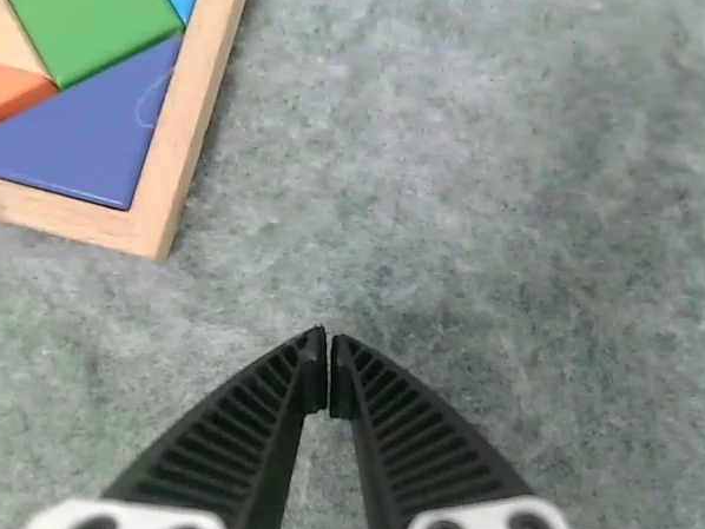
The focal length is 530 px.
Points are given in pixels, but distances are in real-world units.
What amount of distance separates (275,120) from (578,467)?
0.392 feet

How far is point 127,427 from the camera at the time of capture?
0.135 metres

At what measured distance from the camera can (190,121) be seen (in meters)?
0.134

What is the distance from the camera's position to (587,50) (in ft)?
0.488

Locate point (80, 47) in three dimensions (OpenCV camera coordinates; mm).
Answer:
(-68, -54, 134)

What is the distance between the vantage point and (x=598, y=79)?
0.148 metres

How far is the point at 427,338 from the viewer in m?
0.139

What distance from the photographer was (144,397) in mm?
136

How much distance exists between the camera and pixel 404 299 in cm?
14.0

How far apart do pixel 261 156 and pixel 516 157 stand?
70mm

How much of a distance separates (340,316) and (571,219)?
0.067 meters

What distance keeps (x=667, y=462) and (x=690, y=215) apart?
0.212ft

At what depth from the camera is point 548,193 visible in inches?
5.68

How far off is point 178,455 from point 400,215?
8.2 centimetres

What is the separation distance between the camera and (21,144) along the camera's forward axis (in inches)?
5.14

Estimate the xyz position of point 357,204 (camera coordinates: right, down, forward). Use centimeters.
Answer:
(0.1, -1.6, 14.4)

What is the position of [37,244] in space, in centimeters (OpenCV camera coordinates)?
(-8.1, -0.5, 13.9)

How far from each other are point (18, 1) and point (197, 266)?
8.1 centimetres
